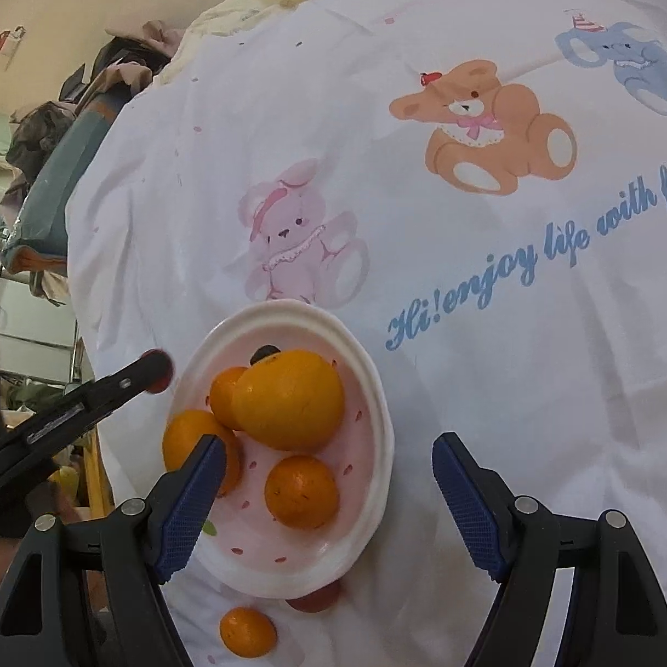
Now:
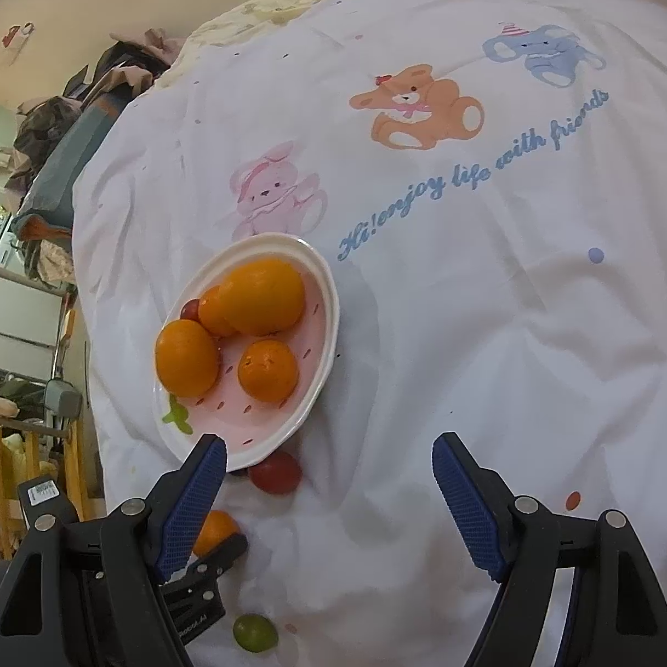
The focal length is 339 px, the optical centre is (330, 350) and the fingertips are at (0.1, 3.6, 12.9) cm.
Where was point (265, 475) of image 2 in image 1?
[304, 603]
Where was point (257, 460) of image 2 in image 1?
[295, 598]
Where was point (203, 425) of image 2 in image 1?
[226, 525]
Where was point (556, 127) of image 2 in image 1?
[666, 177]
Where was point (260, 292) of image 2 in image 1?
[289, 409]
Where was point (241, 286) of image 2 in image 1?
[264, 397]
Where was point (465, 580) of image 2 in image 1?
out of view
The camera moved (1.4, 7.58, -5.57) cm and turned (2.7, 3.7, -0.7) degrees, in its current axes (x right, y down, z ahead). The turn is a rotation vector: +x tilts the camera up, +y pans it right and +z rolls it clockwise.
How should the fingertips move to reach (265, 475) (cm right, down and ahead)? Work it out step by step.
Same point in image 1: (304, 603)
Lens distortion: too large to triangulate
Depth by eye ≈ 21.1 cm
Right of the camera ≈ -4.3 cm
Down from the camera ≈ 8.3 cm
From the fingertips = (right, down, depth) - fingertips = (-4.3, 8.3, 21.1) - (0.1, 3.6, 12.9) = (-4.4, 4.7, 8.2) cm
If I closed now, would that point be between the fingertips? no
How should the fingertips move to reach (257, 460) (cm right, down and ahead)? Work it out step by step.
Same point in image 1: (295, 598)
Lens distortion: too large to triangulate
Depth by eye ≈ 19.9 cm
Right of the camera ≈ -4.5 cm
Down from the camera ≈ 6.8 cm
From the fingertips = (right, down, depth) - fingertips = (-4.5, 6.8, 19.9) - (0.1, 3.6, 12.9) = (-4.6, 3.2, 7.0) cm
If I closed now, would that point be between the fingertips? no
